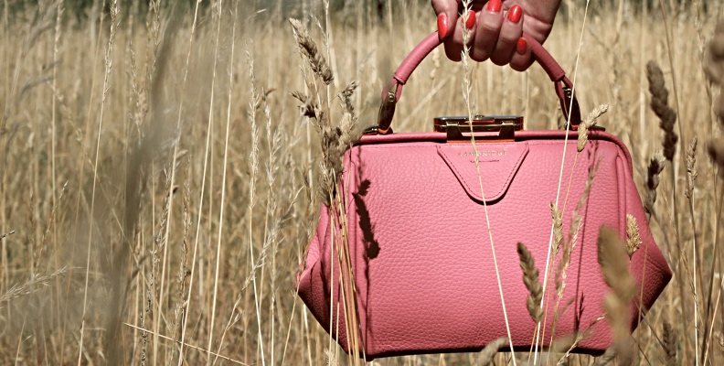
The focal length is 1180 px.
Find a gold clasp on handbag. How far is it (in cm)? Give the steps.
Pixel: (480, 127)
Endpoints: (435, 128), (522, 127)
Size in pixels = sqrt((522 - 435)**2 + (128 - 127)**2) = 87 px
True size ~ 6.2 cm
Depth = focal length * true size / size in pixels = 1180 * 6.2 / 87 = 84.1 cm
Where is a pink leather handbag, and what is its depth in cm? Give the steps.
Pixel: (453, 236)
Endpoints: (300, 269), (640, 200)
Size in pixels = sqrt((640 - 300)**2 + (269 - 200)**2) = 347 px
True size ~ 24.3 cm
Depth = focal length * true size / size in pixels = 1180 * 24.3 / 347 = 82.6 cm
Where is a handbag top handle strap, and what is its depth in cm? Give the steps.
Pixel: (434, 42)
Endpoints: (388, 84), (569, 80)
Size in pixels = sqrt((569 - 388)**2 + (84 - 80)**2) = 181 px
True size ~ 12.9 cm
Depth = focal length * true size / size in pixels = 1180 * 12.9 / 181 = 84.1 cm
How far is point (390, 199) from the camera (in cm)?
82.9
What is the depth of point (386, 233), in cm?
82.6
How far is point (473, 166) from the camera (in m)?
0.837
